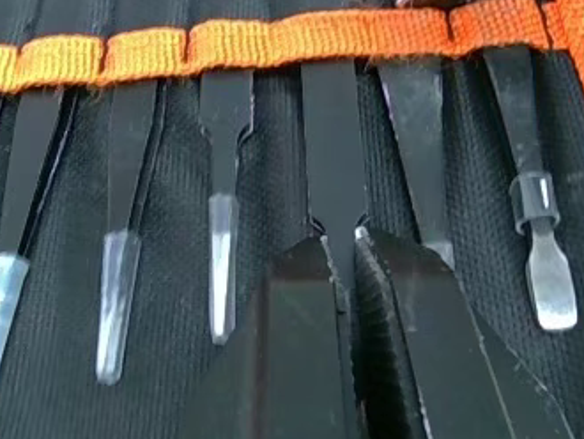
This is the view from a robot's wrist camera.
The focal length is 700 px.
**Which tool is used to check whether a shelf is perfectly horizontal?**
A spirit level

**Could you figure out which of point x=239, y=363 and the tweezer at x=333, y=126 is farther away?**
The tweezer at x=333, y=126.

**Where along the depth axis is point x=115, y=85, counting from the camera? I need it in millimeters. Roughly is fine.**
128 millimetres.

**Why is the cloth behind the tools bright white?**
The cloth behind the tools is actually black, not white.

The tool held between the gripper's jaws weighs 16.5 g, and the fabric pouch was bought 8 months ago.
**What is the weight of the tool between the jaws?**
16.5 g

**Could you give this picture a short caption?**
A robot gripper reaches toward a row of dark tools held in a fabric pouch.

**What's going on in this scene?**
A row of slim, dark metal tools is tucked under a woven band on black textured fabric. Several of the tools have clear plastic covers on their tips. The dark jaws of a gripper reach in from the bottom, close around one of the tools near the middle.

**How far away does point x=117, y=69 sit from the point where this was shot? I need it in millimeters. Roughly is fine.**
128 millimetres.

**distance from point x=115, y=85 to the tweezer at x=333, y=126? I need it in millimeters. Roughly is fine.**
42 millimetres.

